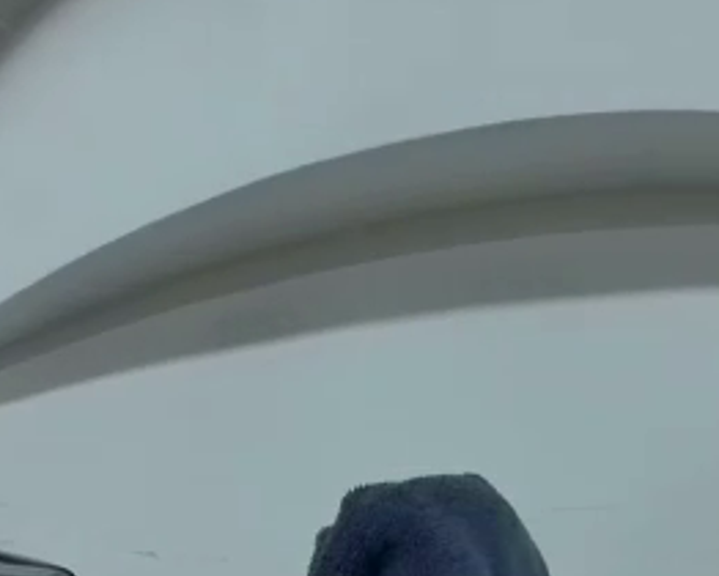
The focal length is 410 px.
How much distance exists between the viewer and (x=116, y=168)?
0.713 meters

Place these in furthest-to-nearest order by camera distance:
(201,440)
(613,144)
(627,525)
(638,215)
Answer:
(201,440) > (638,215) > (613,144) > (627,525)

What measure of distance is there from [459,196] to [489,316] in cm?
17.4

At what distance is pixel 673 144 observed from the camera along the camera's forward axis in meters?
0.436

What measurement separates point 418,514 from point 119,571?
2.903 ft

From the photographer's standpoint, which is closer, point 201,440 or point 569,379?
point 569,379

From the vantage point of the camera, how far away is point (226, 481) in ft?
2.014

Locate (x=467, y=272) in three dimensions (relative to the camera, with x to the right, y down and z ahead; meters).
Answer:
(0.148, -0.025, 0.579)

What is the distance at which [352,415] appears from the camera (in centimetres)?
56.8

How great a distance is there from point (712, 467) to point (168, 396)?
85.5 centimetres

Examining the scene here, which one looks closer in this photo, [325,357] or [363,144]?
[363,144]

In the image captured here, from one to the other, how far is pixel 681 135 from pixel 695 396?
0.322m

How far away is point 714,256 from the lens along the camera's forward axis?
0.459 metres

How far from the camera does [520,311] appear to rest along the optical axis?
0.531 meters

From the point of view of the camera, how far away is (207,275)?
0.767 metres

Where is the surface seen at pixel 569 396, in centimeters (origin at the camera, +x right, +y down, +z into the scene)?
(26.3, 12.5, 46.6)

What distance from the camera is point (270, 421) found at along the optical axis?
617 millimetres

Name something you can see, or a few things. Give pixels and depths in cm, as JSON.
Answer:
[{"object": "dark blue fuzzy cloth", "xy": [432, 549], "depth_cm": 8.2}]
